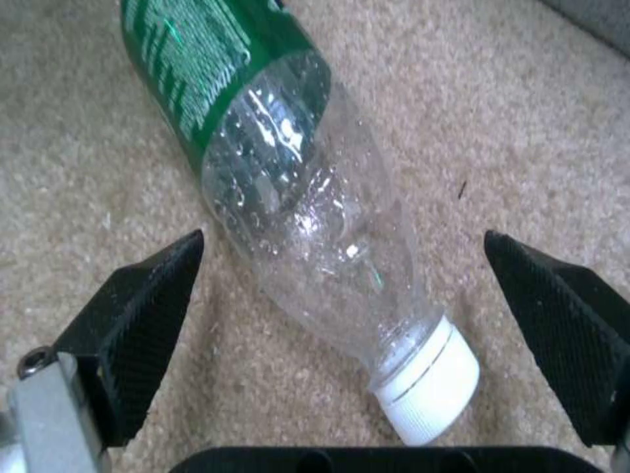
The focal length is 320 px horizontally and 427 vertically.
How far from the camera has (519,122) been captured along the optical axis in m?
0.170

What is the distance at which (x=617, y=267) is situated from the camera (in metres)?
0.150

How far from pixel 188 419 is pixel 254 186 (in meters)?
0.075

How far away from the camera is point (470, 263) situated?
14.6 centimetres

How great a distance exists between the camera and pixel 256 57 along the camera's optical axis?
9.9 centimetres

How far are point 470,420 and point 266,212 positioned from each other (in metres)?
0.105

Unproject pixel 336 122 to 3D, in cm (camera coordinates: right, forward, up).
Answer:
(0.7, 10.7, 2.9)

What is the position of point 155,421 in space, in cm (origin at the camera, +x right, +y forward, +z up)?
(-6.2, 12.1, -5.4)

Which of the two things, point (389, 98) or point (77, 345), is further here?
point (389, 98)

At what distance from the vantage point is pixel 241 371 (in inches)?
5.05

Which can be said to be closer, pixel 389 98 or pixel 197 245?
pixel 197 245

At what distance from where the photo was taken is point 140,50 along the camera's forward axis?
11.4 centimetres

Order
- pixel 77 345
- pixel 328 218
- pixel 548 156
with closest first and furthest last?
pixel 77 345, pixel 328 218, pixel 548 156

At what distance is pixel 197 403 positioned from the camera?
124 millimetres

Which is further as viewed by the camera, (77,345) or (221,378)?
(221,378)

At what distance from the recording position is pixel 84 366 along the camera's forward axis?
0.067 meters

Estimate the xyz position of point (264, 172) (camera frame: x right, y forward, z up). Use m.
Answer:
(-0.017, 0.101, 0.016)

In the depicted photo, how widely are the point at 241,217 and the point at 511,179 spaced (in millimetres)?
138

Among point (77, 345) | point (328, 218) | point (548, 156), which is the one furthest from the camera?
point (548, 156)

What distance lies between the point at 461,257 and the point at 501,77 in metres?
0.090

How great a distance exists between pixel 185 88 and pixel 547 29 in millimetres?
214

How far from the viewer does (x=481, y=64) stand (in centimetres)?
18.0

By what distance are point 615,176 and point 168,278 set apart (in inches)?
8.60
